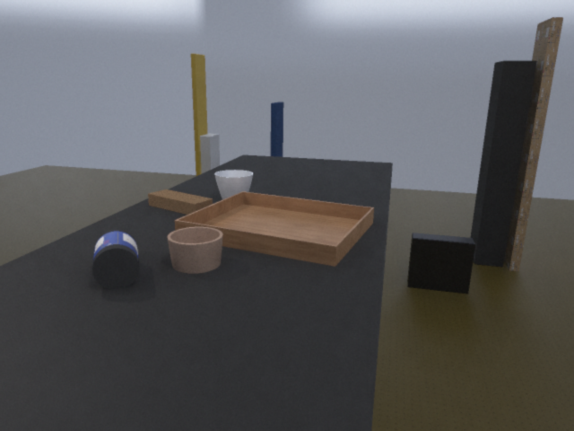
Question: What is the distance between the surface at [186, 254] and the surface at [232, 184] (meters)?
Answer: 0.363 meters

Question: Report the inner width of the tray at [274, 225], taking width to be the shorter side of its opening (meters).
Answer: 0.224 meters

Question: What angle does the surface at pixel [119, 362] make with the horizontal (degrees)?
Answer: 0 deg

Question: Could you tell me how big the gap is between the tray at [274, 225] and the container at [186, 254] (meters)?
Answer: 0.041 meters

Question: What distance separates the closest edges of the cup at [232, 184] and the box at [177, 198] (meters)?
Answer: 0.058 meters

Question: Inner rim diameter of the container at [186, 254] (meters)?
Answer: 0.068 meters

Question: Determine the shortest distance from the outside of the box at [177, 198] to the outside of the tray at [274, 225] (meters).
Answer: 0.032 meters

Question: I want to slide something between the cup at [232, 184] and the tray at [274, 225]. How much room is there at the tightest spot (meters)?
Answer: 0.012 meters

